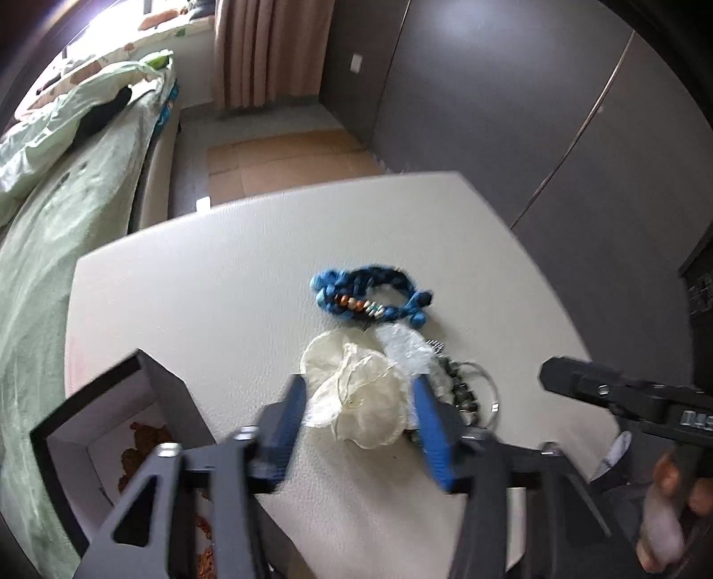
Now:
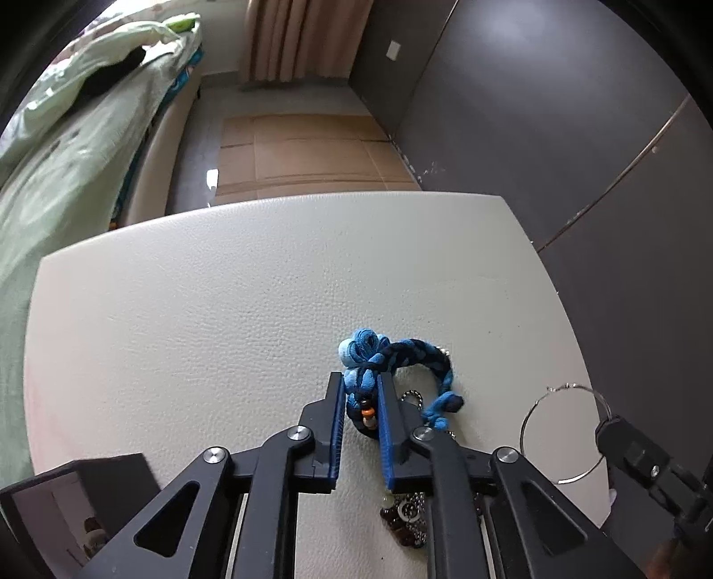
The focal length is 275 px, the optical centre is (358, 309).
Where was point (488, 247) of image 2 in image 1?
[445, 208]
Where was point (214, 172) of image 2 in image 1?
[206, 199]
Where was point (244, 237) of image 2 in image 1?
[255, 220]
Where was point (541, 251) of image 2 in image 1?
[515, 224]
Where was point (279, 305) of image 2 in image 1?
[287, 259]
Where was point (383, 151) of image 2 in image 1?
[359, 159]
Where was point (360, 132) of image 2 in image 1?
[336, 145]
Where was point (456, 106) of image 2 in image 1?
[420, 106]
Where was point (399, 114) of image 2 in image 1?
[369, 123]
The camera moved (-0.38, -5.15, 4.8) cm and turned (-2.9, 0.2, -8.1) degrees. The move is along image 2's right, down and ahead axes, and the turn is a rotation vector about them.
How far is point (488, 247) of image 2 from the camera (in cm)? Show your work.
In image 1: (445, 208)
Lens distortion: too large to triangulate
Depth by eye ≈ 20.2 cm
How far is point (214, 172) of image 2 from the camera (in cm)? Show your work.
In image 1: (206, 199)
Lens distortion: too large to triangulate
Depth by eye ≈ 72.6 cm
